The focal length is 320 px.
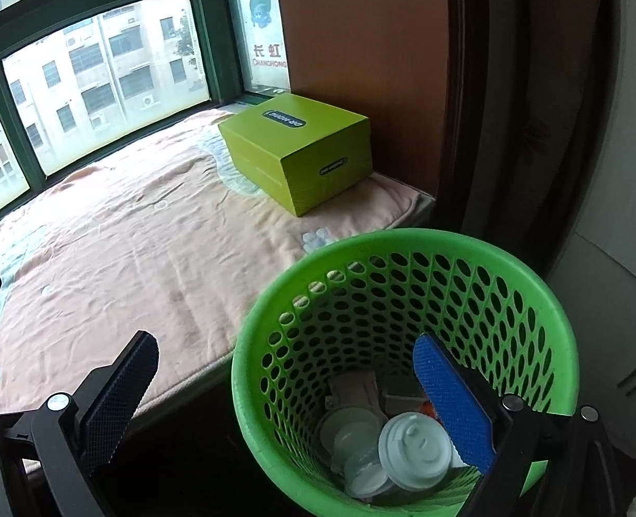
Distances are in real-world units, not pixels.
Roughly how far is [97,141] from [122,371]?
0.895 metres

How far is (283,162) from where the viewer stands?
34.4cm

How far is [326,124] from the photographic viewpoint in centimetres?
38.2

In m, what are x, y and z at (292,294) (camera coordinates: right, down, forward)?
(-0.023, 0.033, 0.286)

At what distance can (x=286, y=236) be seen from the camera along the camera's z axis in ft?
1.215

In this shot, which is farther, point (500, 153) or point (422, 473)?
point (500, 153)

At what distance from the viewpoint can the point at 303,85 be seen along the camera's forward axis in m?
0.475

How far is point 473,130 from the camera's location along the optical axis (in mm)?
363

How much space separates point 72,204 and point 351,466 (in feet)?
2.217

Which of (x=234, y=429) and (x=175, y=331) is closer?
(x=175, y=331)

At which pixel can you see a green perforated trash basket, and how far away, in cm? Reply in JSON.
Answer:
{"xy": [542, 304], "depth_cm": 22.3}

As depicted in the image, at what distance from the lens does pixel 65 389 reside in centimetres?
22.9

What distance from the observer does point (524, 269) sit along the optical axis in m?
0.248

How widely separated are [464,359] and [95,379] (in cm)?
37.5

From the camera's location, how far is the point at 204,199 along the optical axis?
1.503 ft

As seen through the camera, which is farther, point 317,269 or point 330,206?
point 330,206

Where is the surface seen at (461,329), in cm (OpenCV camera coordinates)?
(16.5, 8.1, 33.4)

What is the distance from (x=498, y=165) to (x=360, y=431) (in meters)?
0.565
